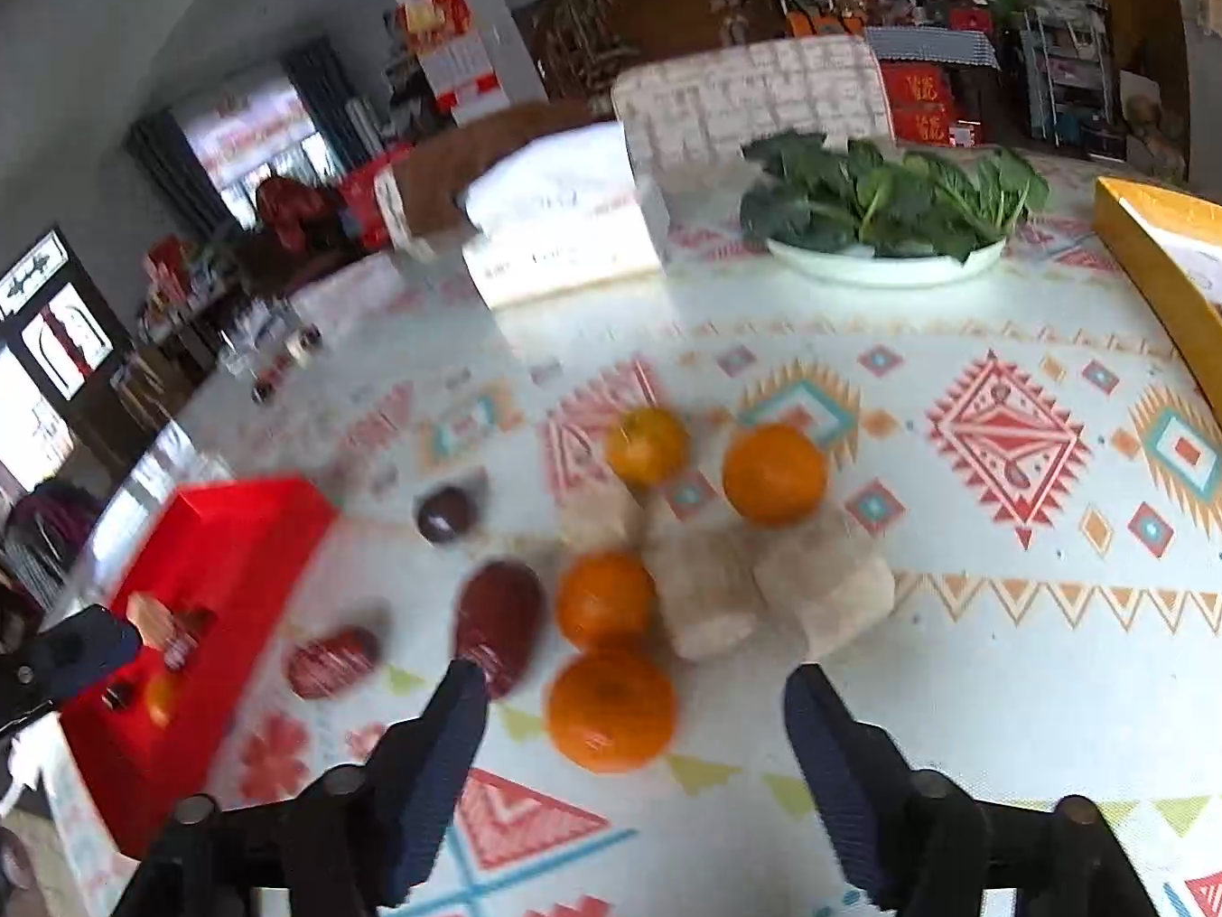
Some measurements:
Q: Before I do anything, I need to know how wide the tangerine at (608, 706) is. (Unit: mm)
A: about 35 millimeters
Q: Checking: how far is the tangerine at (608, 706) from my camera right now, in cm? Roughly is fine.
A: about 14 centimeters
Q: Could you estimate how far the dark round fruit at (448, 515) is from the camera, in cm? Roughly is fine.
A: about 23 centimeters
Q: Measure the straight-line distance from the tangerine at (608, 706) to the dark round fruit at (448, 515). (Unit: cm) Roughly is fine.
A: about 13 centimeters
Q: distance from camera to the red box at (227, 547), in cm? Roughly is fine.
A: about 32 centimeters
